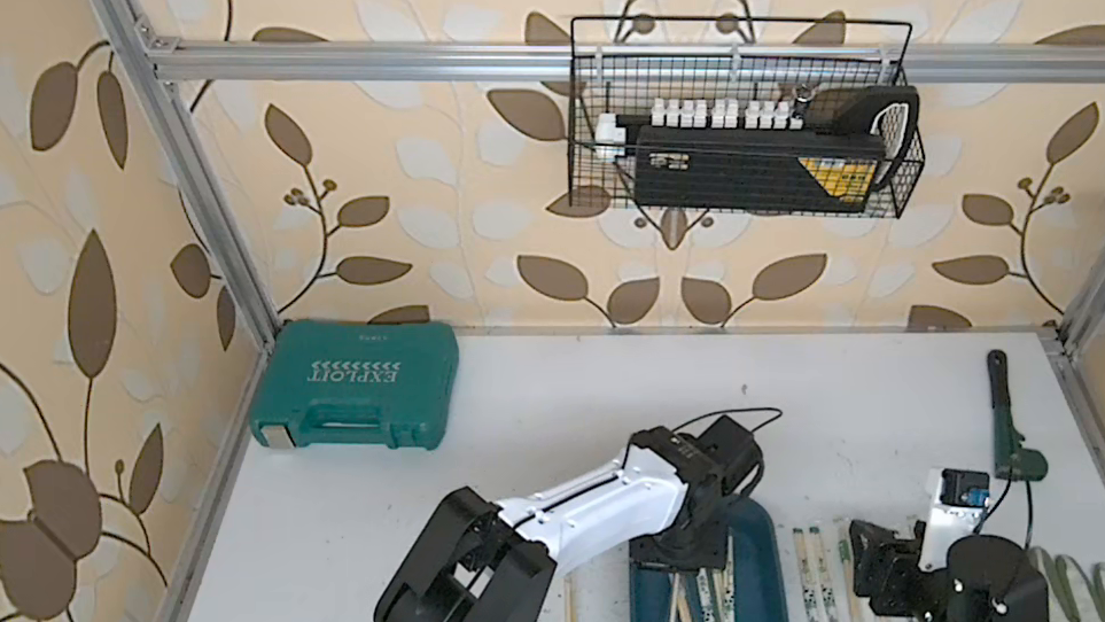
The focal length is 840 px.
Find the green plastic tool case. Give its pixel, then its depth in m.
(388, 385), 1.110 m
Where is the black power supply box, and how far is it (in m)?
(678, 169), 0.851 m
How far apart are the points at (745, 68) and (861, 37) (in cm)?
13.2
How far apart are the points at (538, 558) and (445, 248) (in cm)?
70.3
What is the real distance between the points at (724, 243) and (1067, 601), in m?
0.60
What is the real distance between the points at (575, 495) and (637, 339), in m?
0.64
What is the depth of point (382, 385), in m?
1.11
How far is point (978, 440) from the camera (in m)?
1.11
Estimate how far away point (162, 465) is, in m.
1.01
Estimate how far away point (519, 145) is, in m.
1.02
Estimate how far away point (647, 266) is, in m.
1.17
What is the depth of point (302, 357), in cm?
116.8
